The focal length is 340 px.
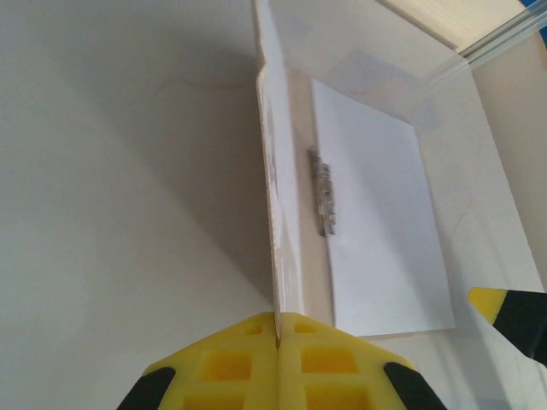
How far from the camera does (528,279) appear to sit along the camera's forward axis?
60.0cm

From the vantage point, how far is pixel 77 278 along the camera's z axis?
21.5 centimetres

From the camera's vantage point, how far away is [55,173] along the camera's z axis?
0.23 meters

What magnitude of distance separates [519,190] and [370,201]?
0.52 meters

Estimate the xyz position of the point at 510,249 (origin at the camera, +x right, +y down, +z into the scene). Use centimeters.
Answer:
(42.5, 8.1, 59.7)

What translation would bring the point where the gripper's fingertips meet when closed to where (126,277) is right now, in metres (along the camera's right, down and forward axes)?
(-0.104, 0.015, 0.138)

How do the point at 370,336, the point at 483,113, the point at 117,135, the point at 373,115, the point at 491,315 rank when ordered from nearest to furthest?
the point at 117,135 < the point at 491,315 < the point at 370,336 < the point at 373,115 < the point at 483,113

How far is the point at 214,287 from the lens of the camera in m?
0.27

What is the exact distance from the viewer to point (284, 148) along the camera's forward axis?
34.7cm

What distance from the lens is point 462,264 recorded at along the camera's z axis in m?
0.49

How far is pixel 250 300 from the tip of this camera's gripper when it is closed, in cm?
19.2

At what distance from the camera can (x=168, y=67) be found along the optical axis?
0.30m

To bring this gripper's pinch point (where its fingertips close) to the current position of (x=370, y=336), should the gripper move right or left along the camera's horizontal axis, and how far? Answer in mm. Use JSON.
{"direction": "right", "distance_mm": 98}

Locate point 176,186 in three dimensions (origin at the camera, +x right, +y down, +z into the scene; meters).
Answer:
(-0.079, -0.015, 0.273)

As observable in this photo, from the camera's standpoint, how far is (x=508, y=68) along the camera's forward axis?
0.76 meters

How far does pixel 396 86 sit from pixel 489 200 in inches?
10.94

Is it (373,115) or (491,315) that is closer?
(491,315)

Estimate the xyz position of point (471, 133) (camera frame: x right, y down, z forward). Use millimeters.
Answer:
(389, -140, 657)

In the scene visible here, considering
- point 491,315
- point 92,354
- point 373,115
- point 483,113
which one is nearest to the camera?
point 92,354

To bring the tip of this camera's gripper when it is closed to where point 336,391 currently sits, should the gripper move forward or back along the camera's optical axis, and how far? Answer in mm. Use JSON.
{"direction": "back", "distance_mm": 35}

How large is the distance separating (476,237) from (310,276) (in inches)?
14.21

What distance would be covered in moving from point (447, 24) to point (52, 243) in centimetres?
82.2

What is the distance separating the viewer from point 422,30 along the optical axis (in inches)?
27.51

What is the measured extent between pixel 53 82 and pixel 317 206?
0.25 metres

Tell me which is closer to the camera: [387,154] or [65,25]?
[65,25]

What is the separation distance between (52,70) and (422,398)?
0.30 metres

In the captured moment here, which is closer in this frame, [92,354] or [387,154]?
[92,354]
